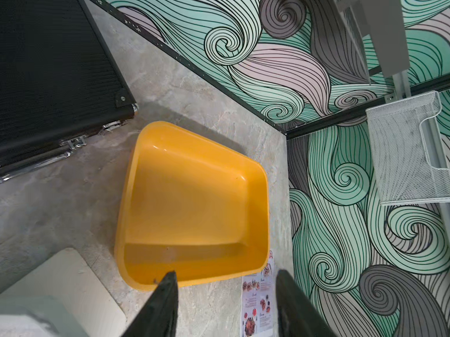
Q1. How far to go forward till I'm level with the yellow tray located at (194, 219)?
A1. 26.8 centimetres from the fingertips.

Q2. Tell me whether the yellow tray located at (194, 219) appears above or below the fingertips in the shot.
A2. The yellow tray located at (194, 219) appears above the fingertips in the shot.

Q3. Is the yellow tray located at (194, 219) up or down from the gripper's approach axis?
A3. Go down.

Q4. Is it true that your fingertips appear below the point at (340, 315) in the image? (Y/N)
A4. N.

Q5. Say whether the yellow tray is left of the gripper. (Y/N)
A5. Y

